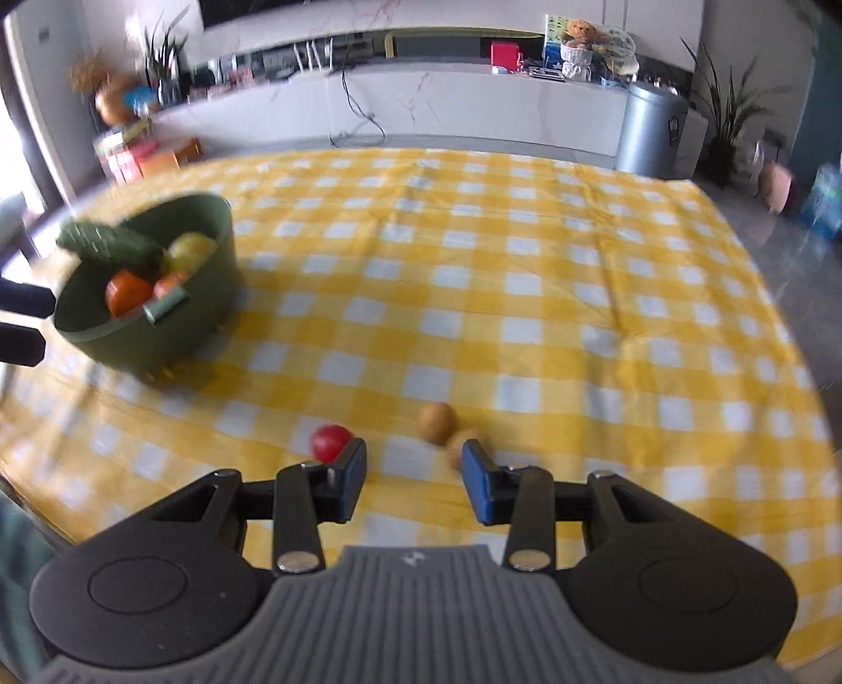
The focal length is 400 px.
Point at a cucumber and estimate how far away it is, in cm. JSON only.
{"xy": [121, 248], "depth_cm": 26.1}
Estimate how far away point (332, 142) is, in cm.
157.4
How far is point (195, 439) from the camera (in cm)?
25.1
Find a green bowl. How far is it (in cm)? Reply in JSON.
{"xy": [132, 343], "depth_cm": 23.4}
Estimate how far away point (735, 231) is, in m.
1.109
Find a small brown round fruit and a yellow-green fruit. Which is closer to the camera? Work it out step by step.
Small brown round fruit: at (437, 419), depth ≈ 23.5 cm
Yellow-green fruit: at (191, 250), depth ≈ 28.9 cm
Comparison: 23.5 < 28.9
Closer: small brown round fruit
